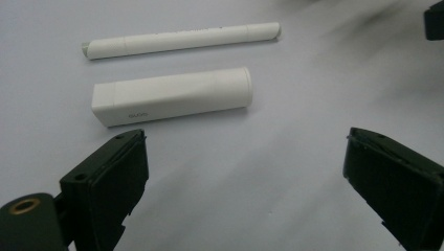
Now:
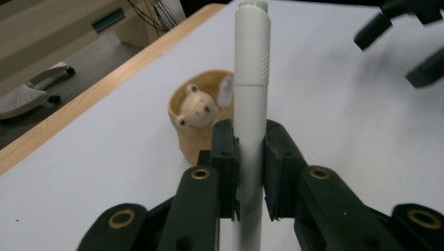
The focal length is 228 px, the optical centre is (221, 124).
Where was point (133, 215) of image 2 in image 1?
on the gripper
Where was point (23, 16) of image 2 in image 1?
out of view
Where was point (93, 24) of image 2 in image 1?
out of view
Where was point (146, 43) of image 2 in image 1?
out of view
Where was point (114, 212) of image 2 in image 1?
on the gripper
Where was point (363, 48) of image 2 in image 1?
out of view
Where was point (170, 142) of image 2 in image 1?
out of view
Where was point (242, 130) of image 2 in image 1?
moved
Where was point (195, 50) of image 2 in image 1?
out of view
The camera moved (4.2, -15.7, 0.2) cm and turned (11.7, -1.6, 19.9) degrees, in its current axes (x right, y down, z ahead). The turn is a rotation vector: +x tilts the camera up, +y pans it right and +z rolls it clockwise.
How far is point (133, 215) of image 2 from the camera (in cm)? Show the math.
Match in image 1: it moves with the camera, so can't triangulate
Estimated depth ≈ 5.8 cm
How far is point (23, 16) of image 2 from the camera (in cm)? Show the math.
Match in image 1: out of view, so can't triangulate
Estimated depth ≈ 101.5 cm
